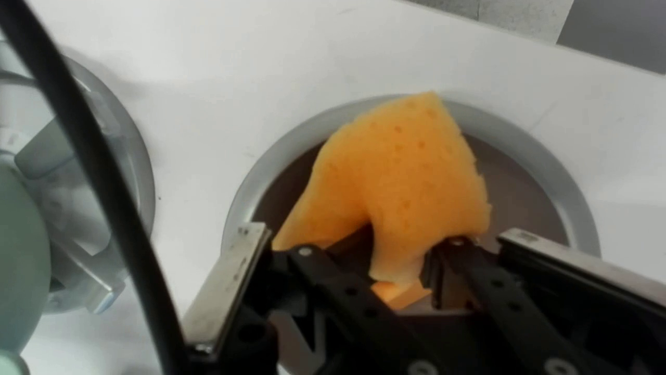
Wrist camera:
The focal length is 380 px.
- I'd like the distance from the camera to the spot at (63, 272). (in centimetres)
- 17.1 centimetres.
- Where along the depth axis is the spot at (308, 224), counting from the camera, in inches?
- Roughly 5.5 inches from the viewpoint.
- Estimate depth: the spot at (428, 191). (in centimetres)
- Estimated at 12.3 centimetres.
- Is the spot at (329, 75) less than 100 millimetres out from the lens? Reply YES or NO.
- NO
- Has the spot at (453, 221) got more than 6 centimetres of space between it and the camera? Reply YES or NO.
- YES
